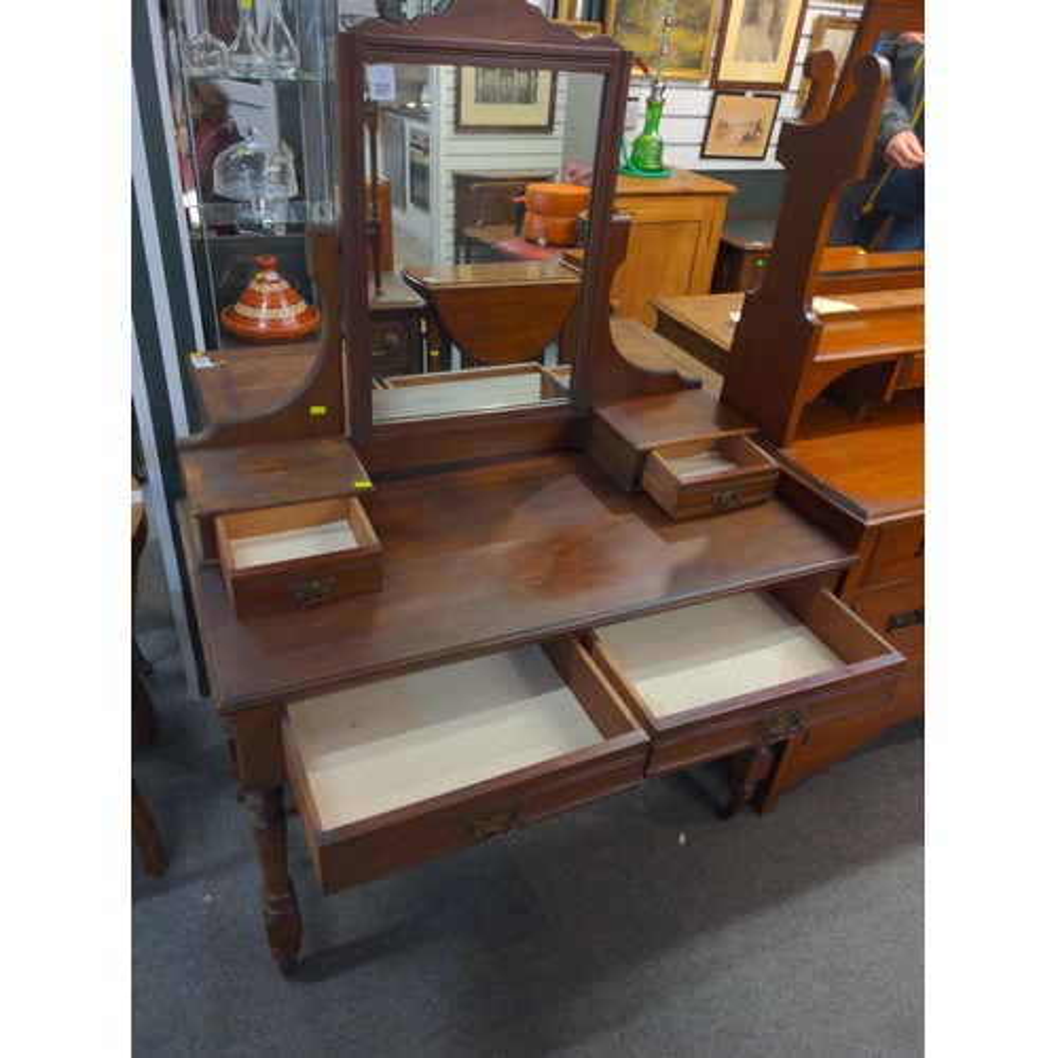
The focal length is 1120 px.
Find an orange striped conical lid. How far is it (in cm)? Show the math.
Pixel: (269, 307)
Opposite edges: (229, 305), (318, 314)
Size in pixels = √((318 − 229)² + (314 − 305)²) = 89 px
Real size ≈ 22.4 cm
Depth = focal length × real size / size in pixels = 1120 × 22.4 / 89 = 281.9 cm
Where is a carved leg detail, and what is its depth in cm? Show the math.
Pixel: (276, 877)
Opposite edges: (263, 790), (288, 972)
Size in pixels = √((288 − 263)² + (972 − 790)²) = 184 px
Real size ≈ 38.0 cm
Depth = focal length × real size / size in pixels = 1120 × 38.0 / 184 = 231.3 cm
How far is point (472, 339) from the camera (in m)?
2.559
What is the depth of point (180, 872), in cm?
271.0
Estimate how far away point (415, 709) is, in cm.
234.8
